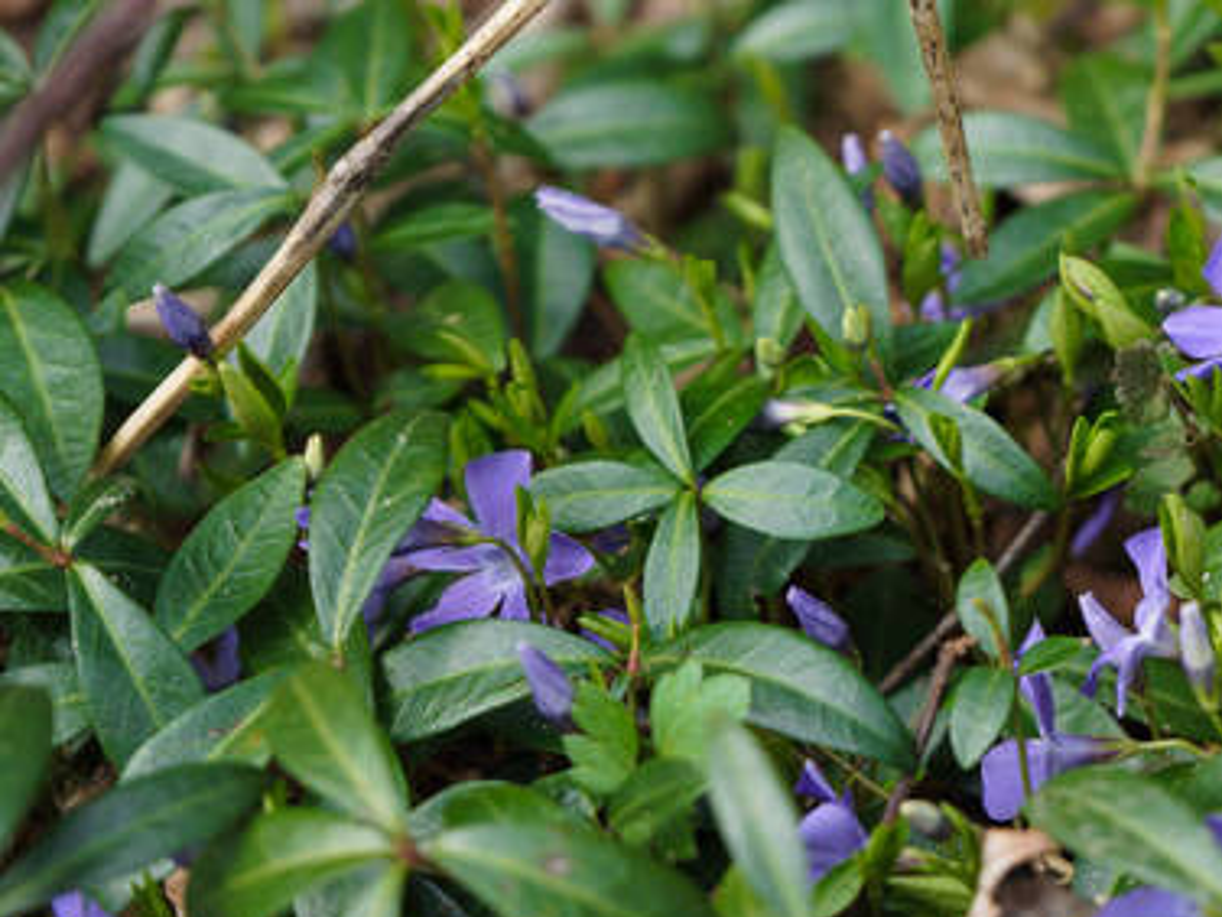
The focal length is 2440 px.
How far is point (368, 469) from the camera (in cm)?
36.2
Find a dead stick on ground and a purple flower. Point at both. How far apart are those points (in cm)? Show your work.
Dead stick on ground: at (950, 616), depth ≈ 38.6 cm
Purple flower: at (1031, 749), depth ≈ 35.2 cm
Gap in the image plane ≈ 2.0 cm
Depth gap = 38.6 - 35.2 = 3.4 cm
Distance = √(gap in the image plane² + depth gap²) = √(2.0² + 3.4²) = 3.9 cm
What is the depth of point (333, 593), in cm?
35.7
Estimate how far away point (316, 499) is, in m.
0.361
